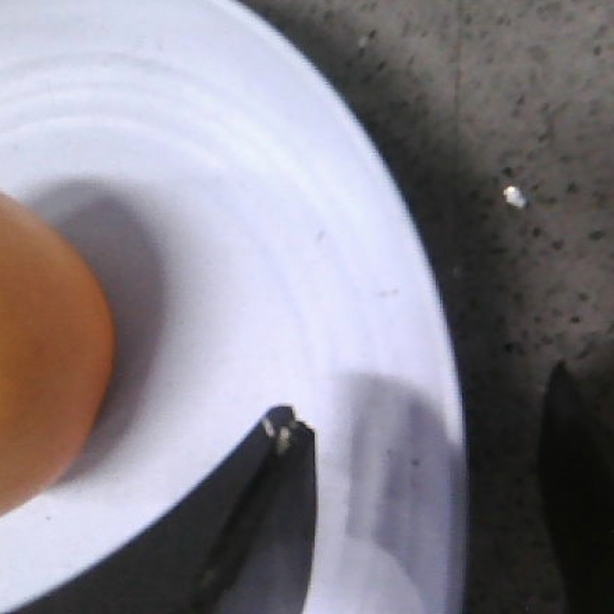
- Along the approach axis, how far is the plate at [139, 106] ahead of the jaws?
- ~6.9 cm
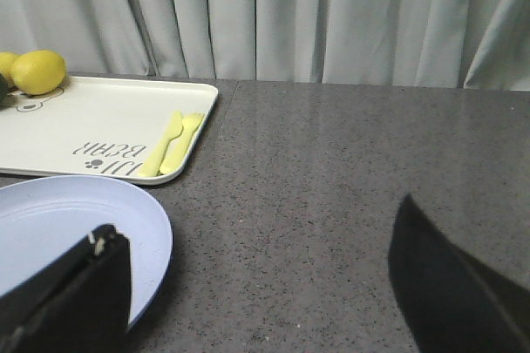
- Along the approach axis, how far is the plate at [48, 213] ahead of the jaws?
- ~26.6 cm
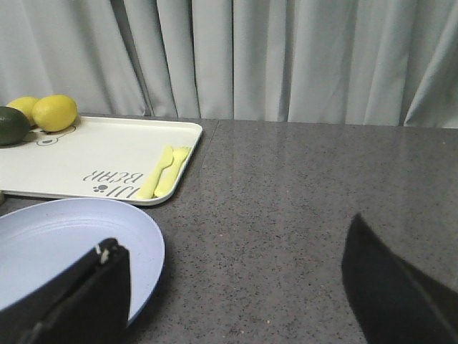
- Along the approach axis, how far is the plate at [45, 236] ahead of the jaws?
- ~25.6 cm
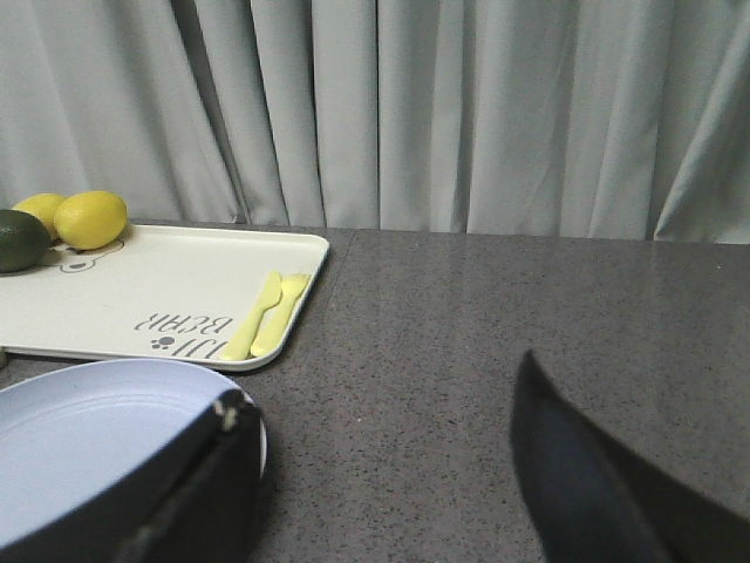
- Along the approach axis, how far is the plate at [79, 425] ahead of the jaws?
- ~24.6 cm
